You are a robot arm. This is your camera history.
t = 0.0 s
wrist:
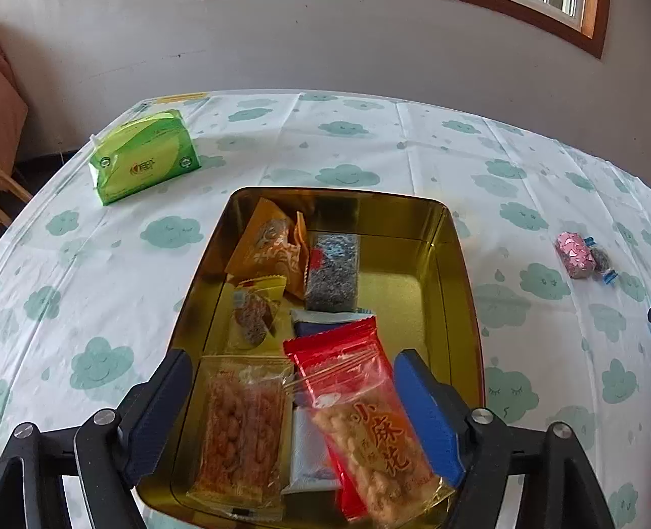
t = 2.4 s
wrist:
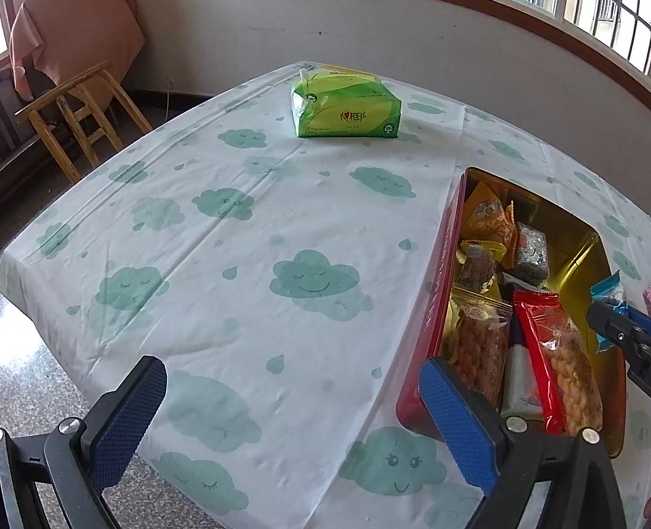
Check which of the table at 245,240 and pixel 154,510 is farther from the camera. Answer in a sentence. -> Given the table at 245,240 and pixel 154,510, the farther one from the lens is pixel 154,510.
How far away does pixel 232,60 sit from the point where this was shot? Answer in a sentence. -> In this image, the depth of pixel 232,60 is roughly 1.367m.
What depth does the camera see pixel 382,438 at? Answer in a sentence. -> In camera coordinates, pixel 382,438 has a depth of 0.167m.
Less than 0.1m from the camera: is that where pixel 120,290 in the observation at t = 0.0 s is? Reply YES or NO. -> NO
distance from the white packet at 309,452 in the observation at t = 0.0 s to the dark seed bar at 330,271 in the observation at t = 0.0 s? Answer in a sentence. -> The estimated distance from the dark seed bar at 330,271 in the observation at t = 0.0 s to the white packet at 309,452 in the observation at t = 0.0 s is 0.121m.
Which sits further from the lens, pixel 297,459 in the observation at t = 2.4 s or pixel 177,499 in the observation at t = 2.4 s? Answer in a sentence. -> Comparing how far pixel 177,499 in the observation at t = 2.4 s and pixel 297,459 in the observation at t = 2.4 s are from the camera, the farther is pixel 177,499 in the observation at t = 2.4 s.
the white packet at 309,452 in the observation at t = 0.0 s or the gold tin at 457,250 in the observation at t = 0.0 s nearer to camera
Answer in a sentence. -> Between the white packet at 309,452 in the observation at t = 0.0 s and the gold tin at 457,250 in the observation at t = 0.0 s, the one that comes first in depth is the white packet.
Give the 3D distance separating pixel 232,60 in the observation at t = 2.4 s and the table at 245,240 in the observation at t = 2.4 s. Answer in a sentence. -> The vector from pixel 232,60 in the observation at t = 2.4 s to the table at 245,240 in the observation at t = 2.4 s has a length of 1.600m.
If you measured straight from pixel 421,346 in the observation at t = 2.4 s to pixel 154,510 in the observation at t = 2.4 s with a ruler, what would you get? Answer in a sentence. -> Between pixel 421,346 in the observation at t = 2.4 s and pixel 154,510 in the observation at t = 2.4 s, the distance is 0.837m.
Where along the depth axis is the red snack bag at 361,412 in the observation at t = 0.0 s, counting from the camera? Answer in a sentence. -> The image puts the red snack bag at 361,412 in the observation at t = 0.0 s at a depth of 0.138m.
